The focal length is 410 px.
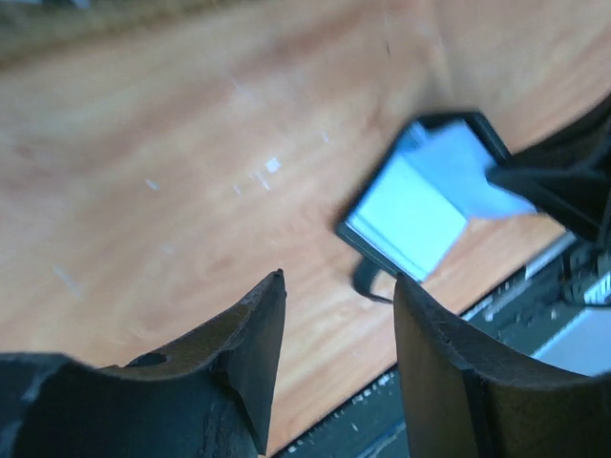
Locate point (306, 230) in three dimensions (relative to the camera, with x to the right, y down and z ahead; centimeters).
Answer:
(0.2, 0.1, 28.3)

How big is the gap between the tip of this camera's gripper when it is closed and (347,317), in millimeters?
181

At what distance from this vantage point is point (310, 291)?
0.30 m

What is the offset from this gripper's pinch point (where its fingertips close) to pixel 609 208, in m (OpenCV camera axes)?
(0.130, -0.029, 0.031)

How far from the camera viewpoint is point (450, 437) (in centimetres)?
7.0

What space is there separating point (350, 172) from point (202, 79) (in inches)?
4.29

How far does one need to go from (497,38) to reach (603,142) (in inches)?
6.75

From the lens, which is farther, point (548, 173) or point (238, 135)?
point (238, 135)

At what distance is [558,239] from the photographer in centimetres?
39.4

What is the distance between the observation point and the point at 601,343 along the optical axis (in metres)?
0.50

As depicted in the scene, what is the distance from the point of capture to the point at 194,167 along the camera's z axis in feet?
0.79

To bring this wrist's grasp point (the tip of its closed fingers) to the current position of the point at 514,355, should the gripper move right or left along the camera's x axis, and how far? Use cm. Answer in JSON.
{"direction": "right", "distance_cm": 2.8}

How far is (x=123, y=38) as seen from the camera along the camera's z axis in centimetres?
20.9

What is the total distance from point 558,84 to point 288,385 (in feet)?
1.09

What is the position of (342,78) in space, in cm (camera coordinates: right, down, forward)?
(2.3, -9.4, 25.7)

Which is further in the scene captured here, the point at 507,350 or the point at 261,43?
the point at 261,43

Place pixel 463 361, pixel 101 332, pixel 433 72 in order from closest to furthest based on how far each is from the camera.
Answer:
pixel 463 361 → pixel 101 332 → pixel 433 72

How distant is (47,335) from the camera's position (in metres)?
0.24

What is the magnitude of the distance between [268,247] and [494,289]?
9.36 inches

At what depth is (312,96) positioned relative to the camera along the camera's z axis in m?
0.25

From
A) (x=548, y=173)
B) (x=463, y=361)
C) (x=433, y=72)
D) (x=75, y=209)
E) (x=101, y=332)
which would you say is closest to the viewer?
(x=463, y=361)

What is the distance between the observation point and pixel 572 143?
0.20m

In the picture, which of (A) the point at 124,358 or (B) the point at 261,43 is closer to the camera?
(B) the point at 261,43

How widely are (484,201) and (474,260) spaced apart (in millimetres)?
86

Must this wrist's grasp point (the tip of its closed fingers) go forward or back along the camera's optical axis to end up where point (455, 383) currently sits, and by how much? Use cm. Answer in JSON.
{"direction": "back", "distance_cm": 8.2}

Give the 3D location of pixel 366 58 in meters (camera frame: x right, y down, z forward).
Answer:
(0.039, -0.108, 0.258)

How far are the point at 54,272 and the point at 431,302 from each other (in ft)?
0.69
